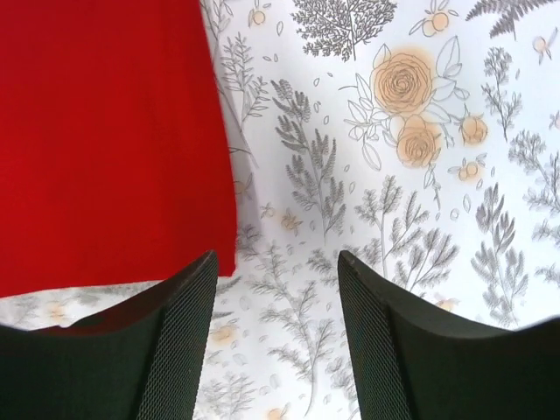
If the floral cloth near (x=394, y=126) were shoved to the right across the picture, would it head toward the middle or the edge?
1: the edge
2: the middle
1: the edge
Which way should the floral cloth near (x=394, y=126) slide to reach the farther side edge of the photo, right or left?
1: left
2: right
1: left
